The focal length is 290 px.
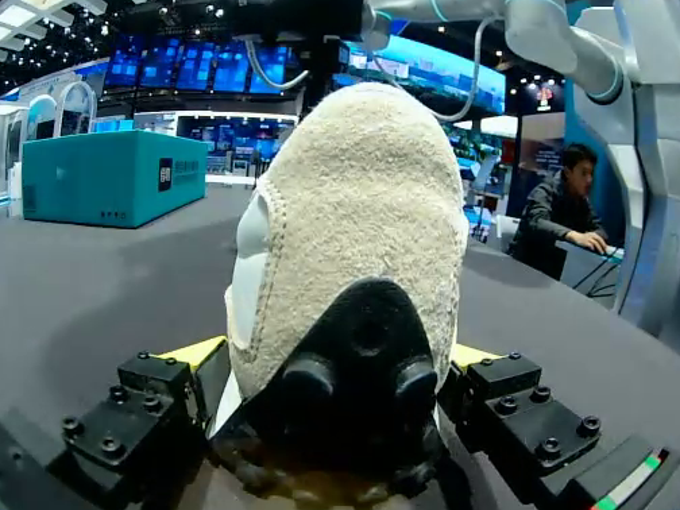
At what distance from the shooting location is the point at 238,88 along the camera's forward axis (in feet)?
15.039

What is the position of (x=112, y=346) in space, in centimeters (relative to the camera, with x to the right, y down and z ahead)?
(-13.0, 5.4, 11.9)

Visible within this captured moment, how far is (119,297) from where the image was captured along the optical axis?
16.7 cm

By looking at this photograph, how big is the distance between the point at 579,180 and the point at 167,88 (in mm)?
6491

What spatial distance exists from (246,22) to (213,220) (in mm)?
332

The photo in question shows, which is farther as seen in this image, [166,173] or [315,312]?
[166,173]

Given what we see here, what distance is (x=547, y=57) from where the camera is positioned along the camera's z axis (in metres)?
0.298

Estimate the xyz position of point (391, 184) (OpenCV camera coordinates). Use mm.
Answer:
(10, -14, 55)

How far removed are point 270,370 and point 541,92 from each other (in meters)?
5.687

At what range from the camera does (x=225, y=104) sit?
4663mm

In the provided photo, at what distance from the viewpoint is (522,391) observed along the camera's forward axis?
0.200 ft

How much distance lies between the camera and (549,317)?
21.8cm

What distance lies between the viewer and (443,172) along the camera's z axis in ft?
0.192

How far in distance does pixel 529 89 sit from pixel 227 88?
18.949 feet

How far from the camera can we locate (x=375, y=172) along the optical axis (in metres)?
0.055

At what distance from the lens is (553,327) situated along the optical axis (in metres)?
0.199

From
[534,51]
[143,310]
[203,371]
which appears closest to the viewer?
[203,371]

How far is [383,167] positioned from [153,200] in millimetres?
443

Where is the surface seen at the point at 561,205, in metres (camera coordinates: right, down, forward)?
(1.147, -0.238, 1.132)

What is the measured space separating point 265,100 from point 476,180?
427.9 centimetres

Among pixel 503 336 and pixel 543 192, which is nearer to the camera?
pixel 503 336

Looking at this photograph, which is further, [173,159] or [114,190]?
[173,159]

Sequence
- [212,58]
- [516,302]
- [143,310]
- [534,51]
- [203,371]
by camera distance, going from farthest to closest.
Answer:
[212,58]
[534,51]
[516,302]
[143,310]
[203,371]
